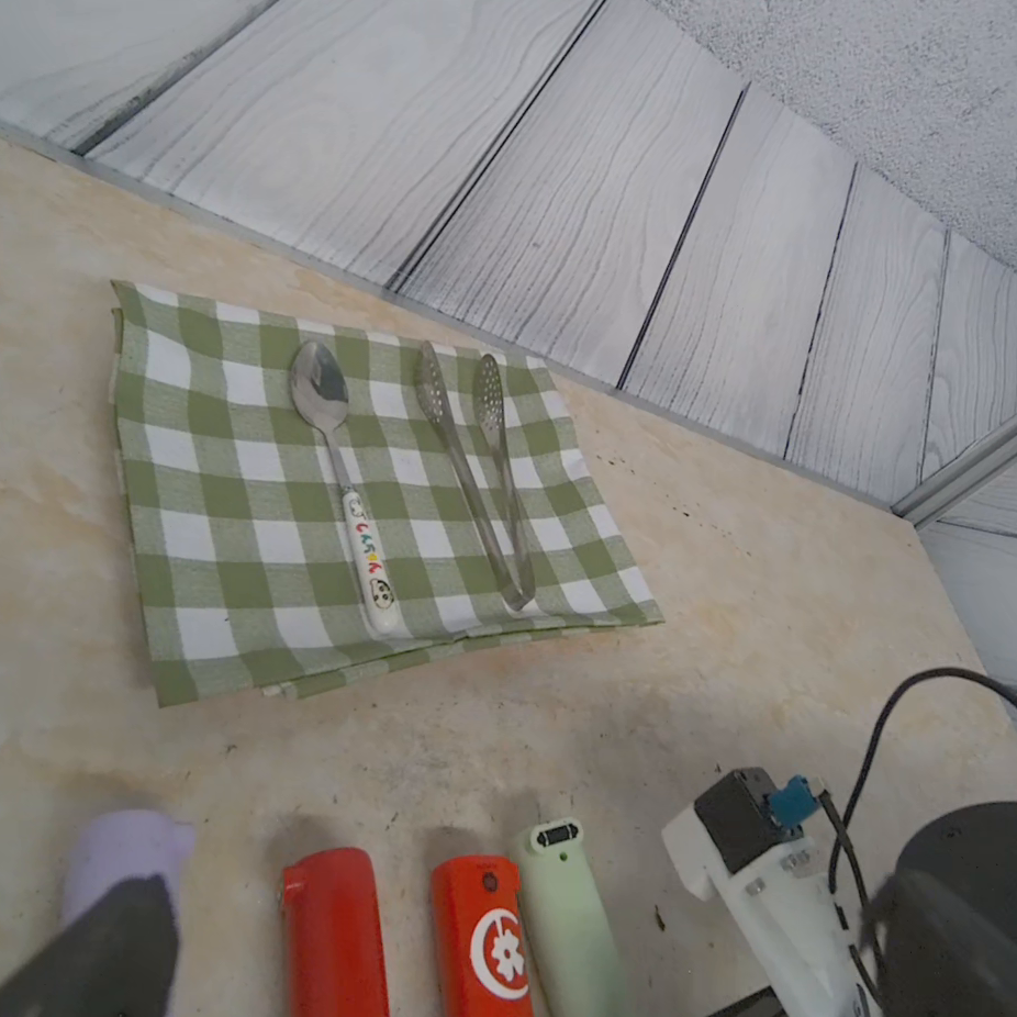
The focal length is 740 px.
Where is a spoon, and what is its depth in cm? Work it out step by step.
Location: (313, 375)
Edge pixels: (306, 340), (381, 638)
Apparent span = √((381 − 306)² + (638 − 340)²) = 307 px
True span ≈ 17.6 cm
Depth = focal length × true span / apparent span = 740 × 17.6 / 307 = 42.4 cm
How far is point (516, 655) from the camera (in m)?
0.43
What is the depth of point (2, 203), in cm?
41.6
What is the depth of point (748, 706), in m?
0.52
